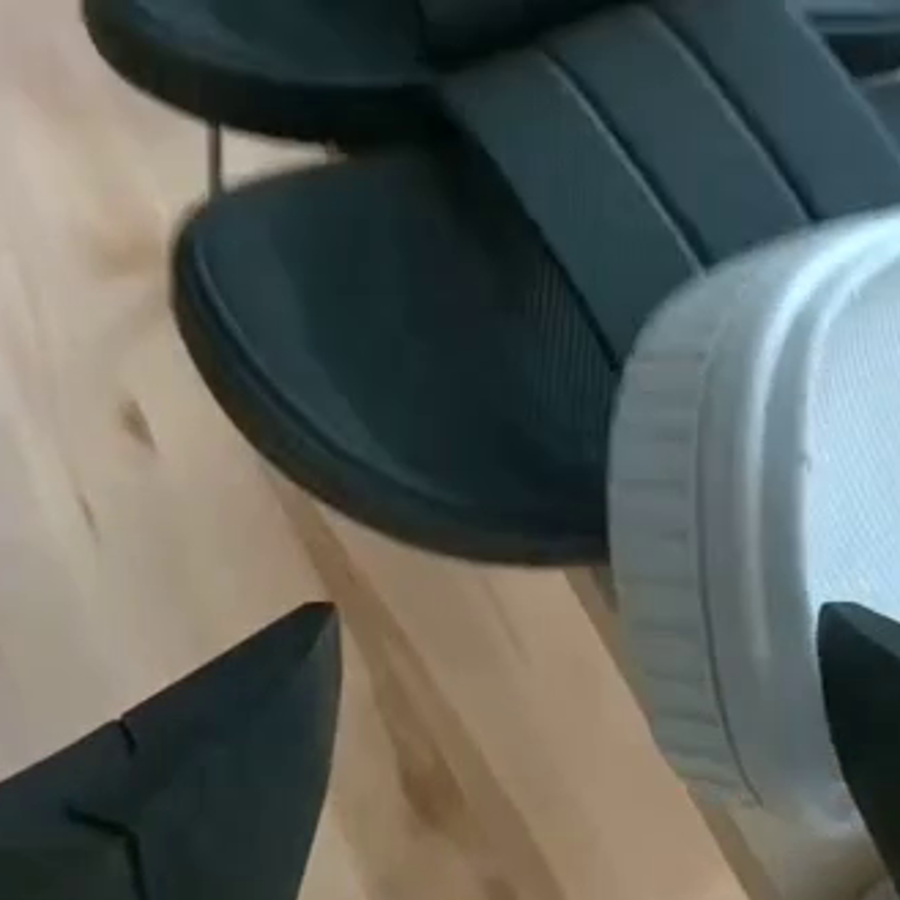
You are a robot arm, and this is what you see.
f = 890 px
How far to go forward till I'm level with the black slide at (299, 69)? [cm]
10.8 cm
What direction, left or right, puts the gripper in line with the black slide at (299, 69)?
left
